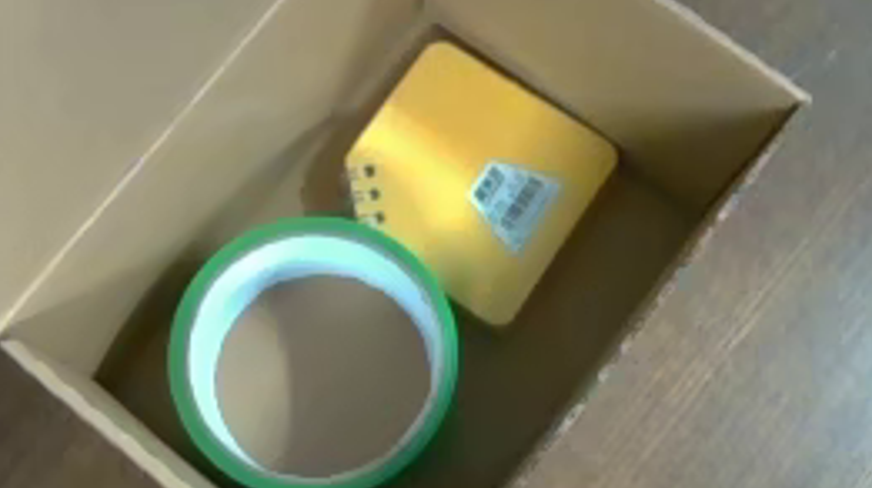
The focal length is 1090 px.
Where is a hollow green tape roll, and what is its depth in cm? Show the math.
Position in the image: (305, 245)
Edge pixels: (172, 359), (456, 359)
Apparent span = 456 − 172 = 284 px
Physical span ≈ 8.9 cm
Depth = focal length × physical span / apparent span = 1090 × 8.9 / 284 = 34.2 cm
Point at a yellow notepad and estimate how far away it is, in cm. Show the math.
Position in the image: (476, 168)
Edge pixels: (376, 118), (563, 242)
Apparent span = √((563 − 376)² + (242 − 118)²) = 224 px
Physical span ≈ 7.9 cm
Depth = focal length × physical span / apparent span = 1090 × 7.9 / 224 = 38.4 cm
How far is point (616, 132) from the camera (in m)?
0.383
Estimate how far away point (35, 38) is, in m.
0.300
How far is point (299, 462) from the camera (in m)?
0.380
